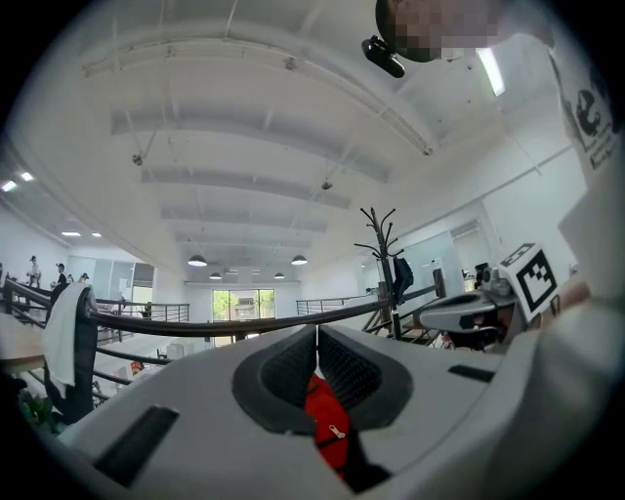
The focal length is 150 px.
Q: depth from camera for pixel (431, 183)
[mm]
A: roughly 2274 millimeters
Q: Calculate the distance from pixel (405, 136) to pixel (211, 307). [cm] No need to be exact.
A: roughly 900 centimeters
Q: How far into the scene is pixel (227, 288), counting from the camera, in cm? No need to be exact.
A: roughly 636 centimeters
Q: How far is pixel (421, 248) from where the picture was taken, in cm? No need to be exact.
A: roughly 415 centimeters
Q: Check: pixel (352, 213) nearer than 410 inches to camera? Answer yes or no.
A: yes
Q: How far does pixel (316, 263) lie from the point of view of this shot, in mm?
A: roughly 6059 millimeters
